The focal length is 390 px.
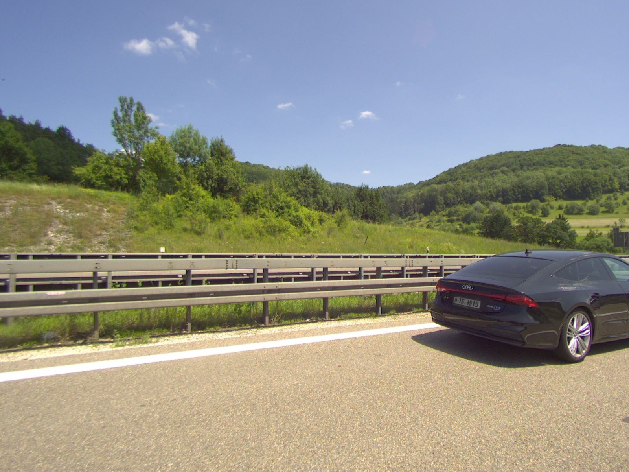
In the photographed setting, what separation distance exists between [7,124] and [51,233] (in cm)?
5630

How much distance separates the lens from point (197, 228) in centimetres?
3094

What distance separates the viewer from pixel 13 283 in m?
6.50

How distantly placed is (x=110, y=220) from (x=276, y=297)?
86.4ft

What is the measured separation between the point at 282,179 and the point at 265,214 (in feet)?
93.0

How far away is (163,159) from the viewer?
3451 centimetres

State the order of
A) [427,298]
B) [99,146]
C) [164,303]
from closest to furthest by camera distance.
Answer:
1. [427,298]
2. [164,303]
3. [99,146]

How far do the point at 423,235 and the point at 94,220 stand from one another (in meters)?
30.2

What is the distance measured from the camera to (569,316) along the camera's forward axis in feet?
15.4

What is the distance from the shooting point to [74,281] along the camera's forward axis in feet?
22.9

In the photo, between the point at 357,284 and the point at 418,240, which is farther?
the point at 418,240

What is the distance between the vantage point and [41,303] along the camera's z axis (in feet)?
17.8

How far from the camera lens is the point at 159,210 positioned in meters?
30.6

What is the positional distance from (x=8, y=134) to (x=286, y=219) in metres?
59.0

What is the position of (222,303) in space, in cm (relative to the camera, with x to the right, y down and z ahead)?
(-171, 121, 733)

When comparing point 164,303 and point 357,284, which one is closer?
point 164,303

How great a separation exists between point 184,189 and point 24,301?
95.5 ft

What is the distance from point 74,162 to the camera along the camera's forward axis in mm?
48854

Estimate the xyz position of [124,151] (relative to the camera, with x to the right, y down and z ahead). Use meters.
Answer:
(-23.98, -10.32, 50.55)

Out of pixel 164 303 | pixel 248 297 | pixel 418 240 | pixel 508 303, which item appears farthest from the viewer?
pixel 418 240

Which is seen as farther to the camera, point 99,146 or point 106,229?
point 99,146

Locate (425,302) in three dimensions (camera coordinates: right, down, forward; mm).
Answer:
(1502, 863, 5160)

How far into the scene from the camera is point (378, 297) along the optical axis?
333 inches
